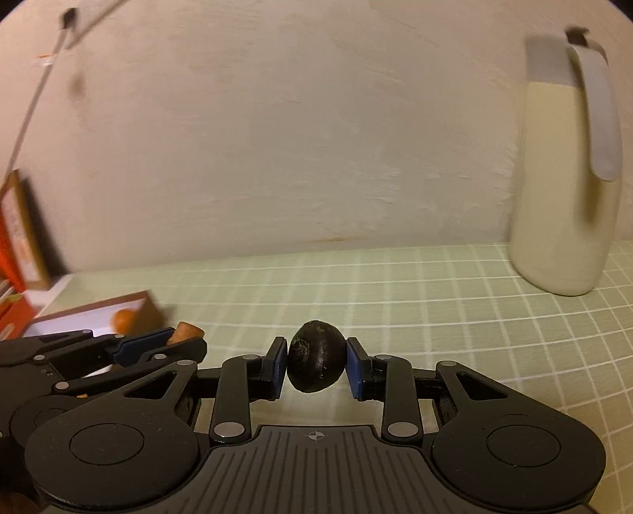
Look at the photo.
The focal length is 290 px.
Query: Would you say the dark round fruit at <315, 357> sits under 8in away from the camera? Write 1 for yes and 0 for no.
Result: 1
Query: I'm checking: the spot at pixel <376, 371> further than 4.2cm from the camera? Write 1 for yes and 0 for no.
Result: 1
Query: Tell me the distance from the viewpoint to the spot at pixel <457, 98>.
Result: approximately 27.7cm
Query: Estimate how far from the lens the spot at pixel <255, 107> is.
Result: approximately 33.5cm
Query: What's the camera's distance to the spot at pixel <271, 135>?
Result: approximately 35.4cm
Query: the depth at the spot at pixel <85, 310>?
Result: approximately 34.1cm
